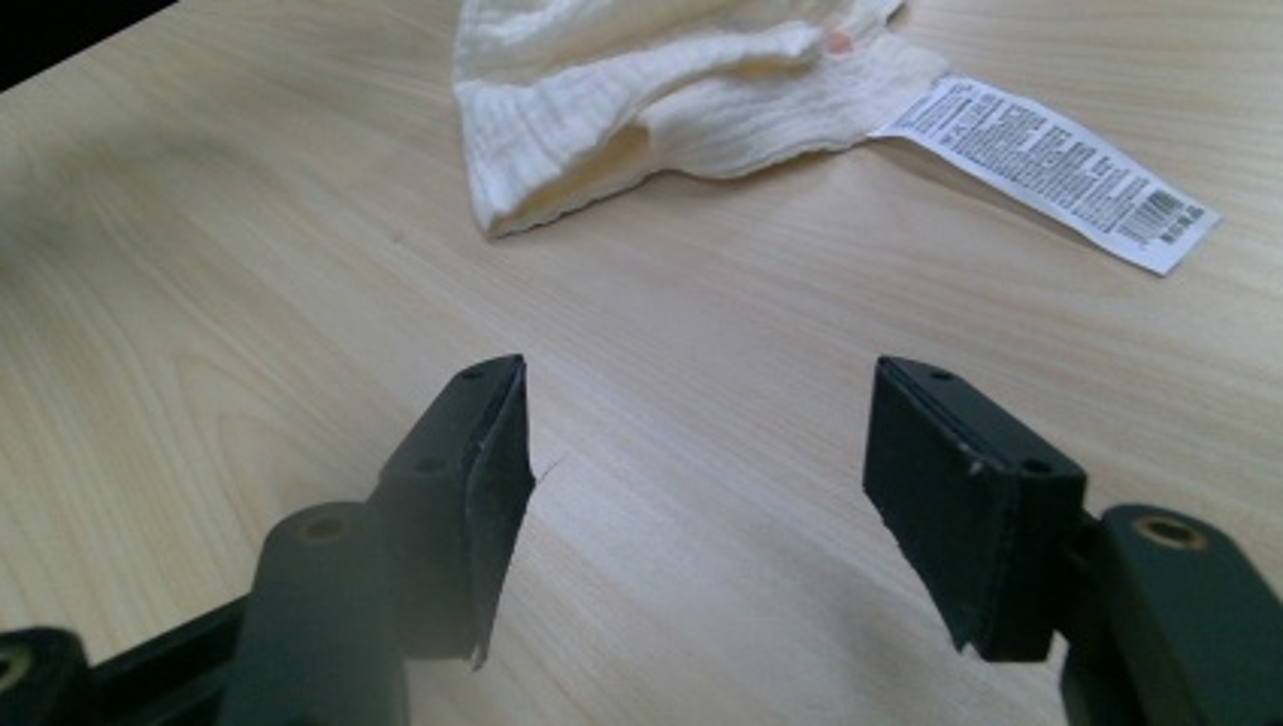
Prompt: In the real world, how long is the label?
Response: 86 millimetres

